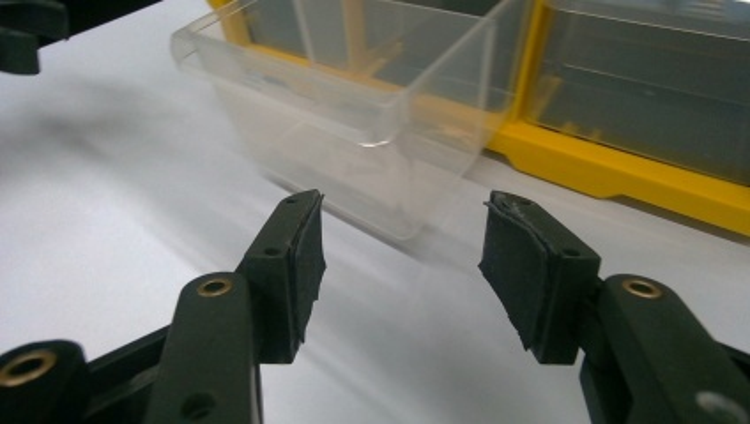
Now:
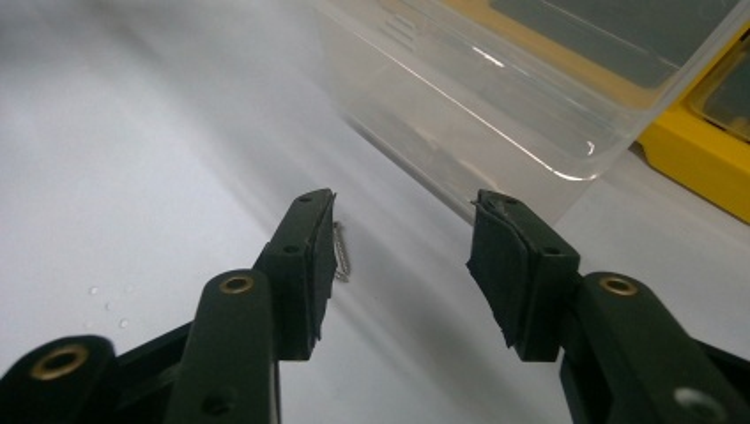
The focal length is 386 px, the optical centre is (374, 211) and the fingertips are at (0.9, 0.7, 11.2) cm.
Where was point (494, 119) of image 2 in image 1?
[388, 156]
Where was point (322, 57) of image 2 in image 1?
[235, 129]
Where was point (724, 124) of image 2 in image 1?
[557, 127]
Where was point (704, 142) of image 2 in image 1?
[548, 143]
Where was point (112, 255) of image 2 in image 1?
[60, 316]
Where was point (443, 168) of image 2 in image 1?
[352, 200]
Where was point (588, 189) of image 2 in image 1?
[458, 190]
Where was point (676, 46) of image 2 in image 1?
[497, 78]
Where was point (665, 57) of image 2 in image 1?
[493, 85]
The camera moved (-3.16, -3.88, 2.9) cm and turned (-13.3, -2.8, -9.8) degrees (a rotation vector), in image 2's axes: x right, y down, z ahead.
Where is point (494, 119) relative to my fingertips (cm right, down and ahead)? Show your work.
Match in image 1: (388, 156)
Lens distortion: small
Corrected for the turn = (388, 156) rotated by (13.3, 2.8, 9.8) degrees = (426, 65)
Shift in x = 426 - 494 = -68 px
Pixels from centre = 426 - 374 = 52 px
Depth = (focal length × move right - pixels from centre × move ahead) / shift = (386 × (-3.16) - 52 × 2.9) / (-68) = (-1219.76 - 150.8) / (-68) = -1370.56 / (-68) = 20.2 cm
Right of the camera = (x - centre x) × depth / focal length = (494 - 374) × 20.2 / 386 = 6.3 cm
Down from the camera = (y - centre y) × depth / focal length = (119 - 211) × 20.2 / 386 = -4.8 cm
Offset = (right, down, depth) - fingertips = (6.3, -4.8, 20.2) - (0.9, 0.7, 11.2) = (5.4, -5.5, 9.0) cm
Would the fingertips close on that exact spot? no
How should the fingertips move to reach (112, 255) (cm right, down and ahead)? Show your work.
Match in image 1: (60, 316)
Lens distortion: small
Corrected for the turn = (60, 316) rotated by (13.3, 2.8, 9.8) degrees = (91, 172)
Shift in y = 172 - 255 = -83 px
Pixels from centre = 172 - 211 = -39 px
Depth = (focal length × move down - pixels from centre × move ahead) / shift = (386 × (-3.88) - (-39) × 2.9) / (-83) = (-1497.68 - (-113.1)) / (-83) = -1384.58 / (-83) = 16.7 cm
Right of the camera ≈ -11.5 cm
Down from the camera ≈ 1.9 cm
Offset = (right, down, depth) - fingertips = (-11.5, 1.9, 16.7) - (0.9, 0.7, 11.2) = (-12.4, 1.2, 5.5) cm
Would the fingertips close on that exact spot? no
